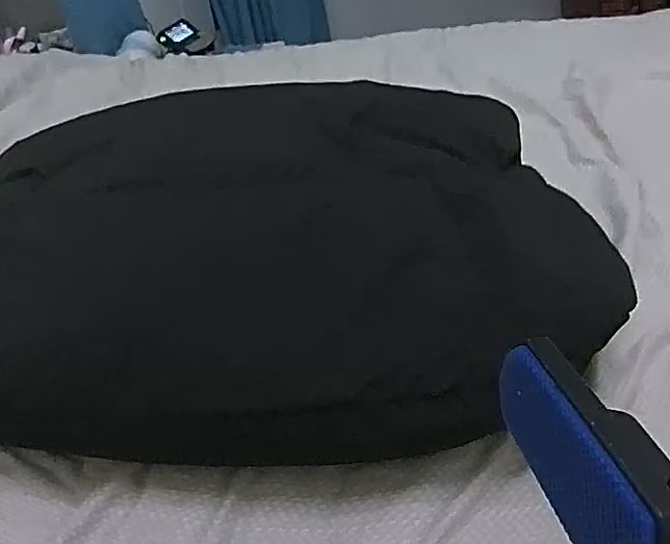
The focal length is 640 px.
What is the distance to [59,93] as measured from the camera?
1.040 meters

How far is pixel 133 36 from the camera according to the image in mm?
1467

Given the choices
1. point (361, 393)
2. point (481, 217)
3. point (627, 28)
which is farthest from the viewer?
point (627, 28)

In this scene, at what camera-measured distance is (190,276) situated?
0.368 metres

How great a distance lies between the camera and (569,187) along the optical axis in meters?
0.631

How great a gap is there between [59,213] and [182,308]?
138 millimetres

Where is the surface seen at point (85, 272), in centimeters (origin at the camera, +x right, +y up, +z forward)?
(-15.3, -0.3, 37.5)

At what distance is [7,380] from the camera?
346mm

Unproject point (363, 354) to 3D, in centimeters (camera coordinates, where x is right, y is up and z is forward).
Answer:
(1.6, -4.4, 34.0)

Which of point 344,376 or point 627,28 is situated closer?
point 344,376

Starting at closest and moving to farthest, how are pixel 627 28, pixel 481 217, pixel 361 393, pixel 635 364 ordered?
pixel 361 393, pixel 481 217, pixel 635 364, pixel 627 28

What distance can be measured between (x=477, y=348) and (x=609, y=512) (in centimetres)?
25.4

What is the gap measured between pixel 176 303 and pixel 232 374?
54 millimetres

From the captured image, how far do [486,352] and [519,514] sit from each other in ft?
0.378

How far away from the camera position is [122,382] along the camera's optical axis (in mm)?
344

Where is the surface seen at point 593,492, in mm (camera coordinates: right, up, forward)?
(39, -33, 85)

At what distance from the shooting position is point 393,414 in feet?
1.116

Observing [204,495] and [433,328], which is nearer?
[433,328]

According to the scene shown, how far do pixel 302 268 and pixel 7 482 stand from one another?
0.877 feet

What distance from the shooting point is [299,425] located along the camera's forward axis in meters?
0.343

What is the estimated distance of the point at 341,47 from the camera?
1.062m

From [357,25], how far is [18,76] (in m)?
1.750

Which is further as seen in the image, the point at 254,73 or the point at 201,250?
the point at 254,73
